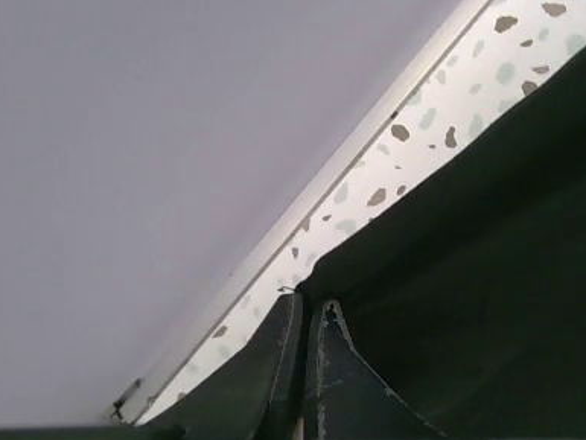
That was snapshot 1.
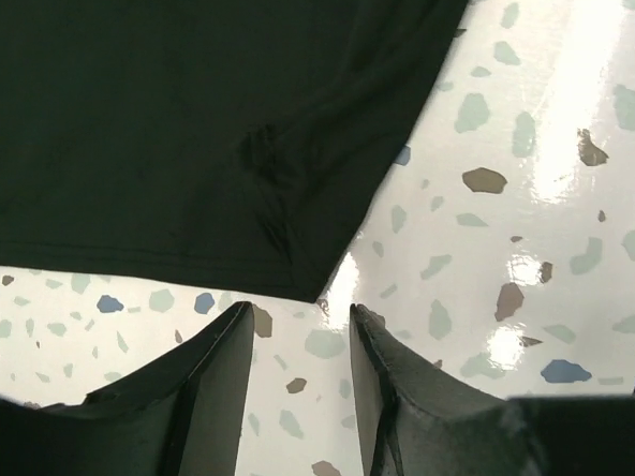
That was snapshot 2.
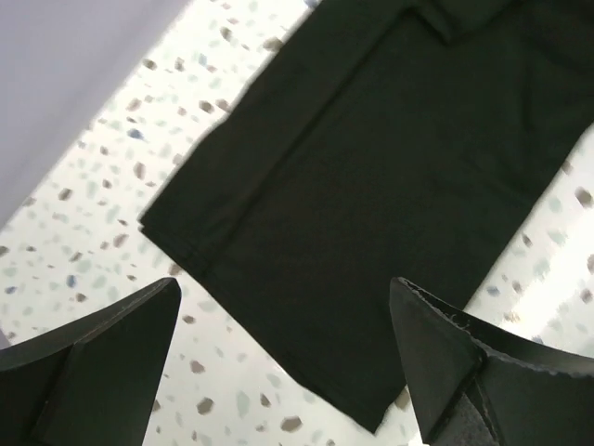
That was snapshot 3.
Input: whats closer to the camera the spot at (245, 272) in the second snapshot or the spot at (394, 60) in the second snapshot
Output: the spot at (394, 60) in the second snapshot
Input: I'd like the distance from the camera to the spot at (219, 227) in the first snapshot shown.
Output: around 53.1 cm
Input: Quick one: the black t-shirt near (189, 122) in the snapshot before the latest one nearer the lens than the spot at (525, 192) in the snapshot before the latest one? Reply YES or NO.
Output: NO
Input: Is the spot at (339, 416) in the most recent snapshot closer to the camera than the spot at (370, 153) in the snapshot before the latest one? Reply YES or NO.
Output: NO
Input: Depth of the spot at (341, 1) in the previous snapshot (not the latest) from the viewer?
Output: around 21.5 cm
